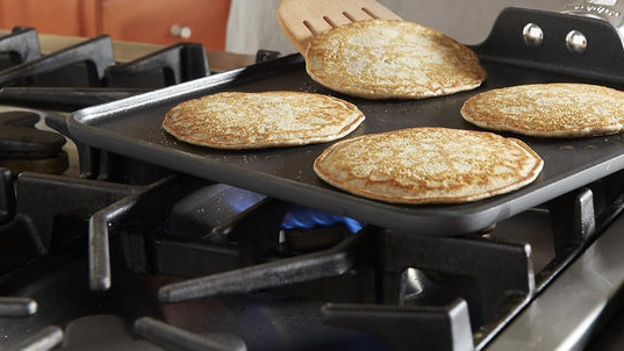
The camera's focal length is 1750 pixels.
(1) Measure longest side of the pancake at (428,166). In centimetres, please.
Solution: roughly 11 centimetres
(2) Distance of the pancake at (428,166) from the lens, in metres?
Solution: roughly 0.83 metres
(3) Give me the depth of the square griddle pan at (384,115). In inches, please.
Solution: roughly 37 inches
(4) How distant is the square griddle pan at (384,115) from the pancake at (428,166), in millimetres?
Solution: roughly 125 millimetres
